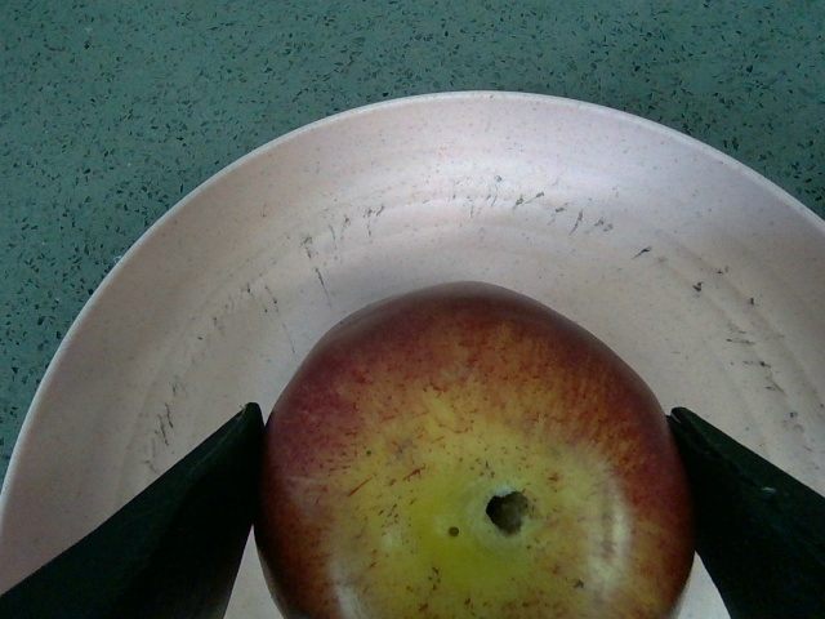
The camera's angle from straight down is 23 degrees.
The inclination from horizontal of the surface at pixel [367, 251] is 11 degrees.
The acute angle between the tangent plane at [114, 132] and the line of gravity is 90 degrees.
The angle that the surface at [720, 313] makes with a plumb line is 69 degrees.
